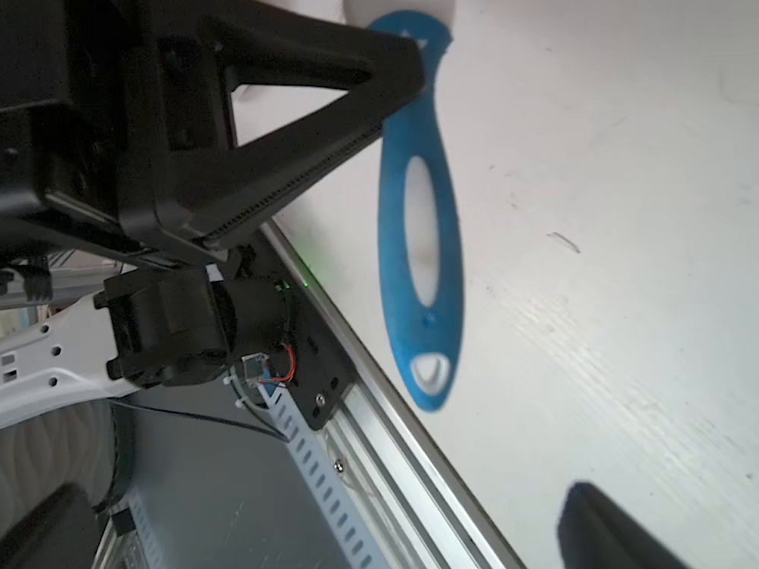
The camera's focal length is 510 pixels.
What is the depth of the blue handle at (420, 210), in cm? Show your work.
Real size ≈ 2.1 cm
Edges: (379, 213), (456, 208)
Size in the image = sqrt((456 - 379)^2 + (213 - 208)^2) = 77 px
Distance from the camera = focal length * real size / size in the image = 510 * 2.1 / 77 = 13.9 cm
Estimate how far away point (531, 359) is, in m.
0.298
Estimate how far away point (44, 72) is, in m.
0.103
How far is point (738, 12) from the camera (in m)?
0.225
